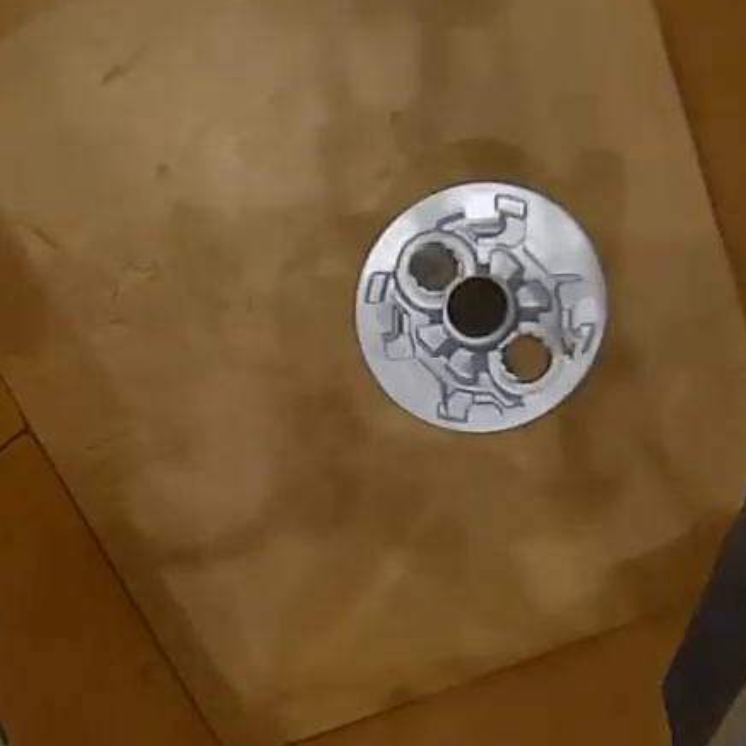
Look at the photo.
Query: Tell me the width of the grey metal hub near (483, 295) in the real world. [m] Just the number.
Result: 0.060
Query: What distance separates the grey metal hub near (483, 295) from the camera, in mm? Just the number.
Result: 197
